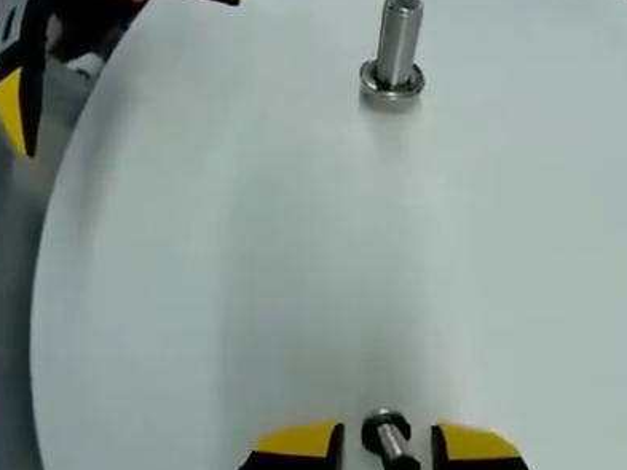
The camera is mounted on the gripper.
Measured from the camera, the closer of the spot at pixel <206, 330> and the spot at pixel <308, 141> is the spot at pixel <206, 330>.
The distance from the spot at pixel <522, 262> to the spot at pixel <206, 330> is 0.155 m.
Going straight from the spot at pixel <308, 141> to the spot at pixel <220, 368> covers 0.123 m.
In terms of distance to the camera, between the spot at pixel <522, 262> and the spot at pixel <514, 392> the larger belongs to the spot at pixel <522, 262>.
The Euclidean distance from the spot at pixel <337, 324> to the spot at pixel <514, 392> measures 0.087 m.
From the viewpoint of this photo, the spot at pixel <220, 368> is 0.140 m away.
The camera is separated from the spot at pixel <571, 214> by 0.148 m.
